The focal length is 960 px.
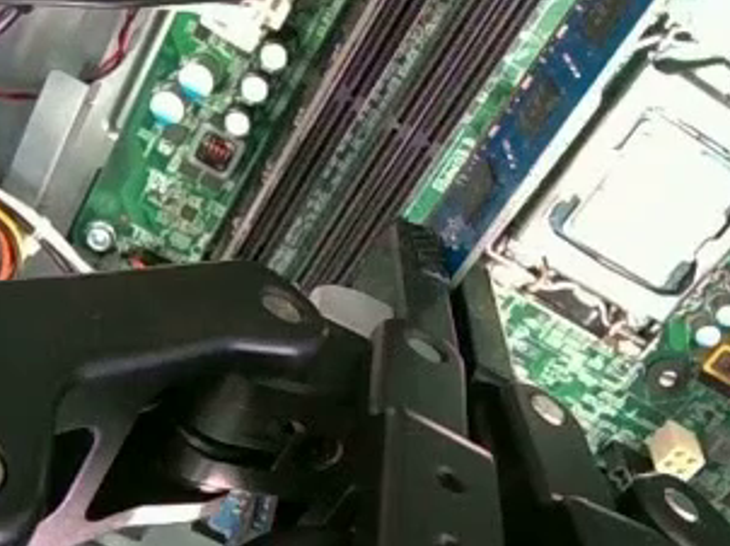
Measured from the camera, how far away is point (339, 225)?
0.238 meters

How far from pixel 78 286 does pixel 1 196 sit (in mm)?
143

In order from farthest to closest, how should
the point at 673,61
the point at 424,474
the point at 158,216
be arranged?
the point at 158,216, the point at 673,61, the point at 424,474

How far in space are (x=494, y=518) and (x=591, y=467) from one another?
0.032m

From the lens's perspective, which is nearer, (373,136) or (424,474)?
(424,474)

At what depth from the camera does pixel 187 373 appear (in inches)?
4.05

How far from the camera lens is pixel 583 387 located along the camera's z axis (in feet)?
0.862

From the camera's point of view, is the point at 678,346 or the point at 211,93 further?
the point at 678,346

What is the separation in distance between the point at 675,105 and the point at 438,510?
158mm

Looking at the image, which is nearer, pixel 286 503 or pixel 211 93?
pixel 286 503

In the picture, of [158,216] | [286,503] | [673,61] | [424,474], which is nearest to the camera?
[424,474]

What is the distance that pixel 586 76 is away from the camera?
5.98 inches

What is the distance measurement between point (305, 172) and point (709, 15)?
0.317 feet

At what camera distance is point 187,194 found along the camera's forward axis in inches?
9.55

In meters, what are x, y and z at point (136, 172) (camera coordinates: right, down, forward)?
(-0.057, -0.025, 0.240)

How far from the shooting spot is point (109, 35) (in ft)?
0.784

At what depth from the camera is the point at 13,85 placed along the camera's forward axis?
0.806ft

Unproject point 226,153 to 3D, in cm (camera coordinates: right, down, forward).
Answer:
(-3.3, -2.8, 23.0)

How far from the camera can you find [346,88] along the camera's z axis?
8.69 inches

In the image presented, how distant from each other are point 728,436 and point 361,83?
5.58 inches

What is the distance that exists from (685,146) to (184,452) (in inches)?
6.15

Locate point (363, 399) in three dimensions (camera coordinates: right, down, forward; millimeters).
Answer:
(0, 15, 112)

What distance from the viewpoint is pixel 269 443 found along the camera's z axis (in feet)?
0.374
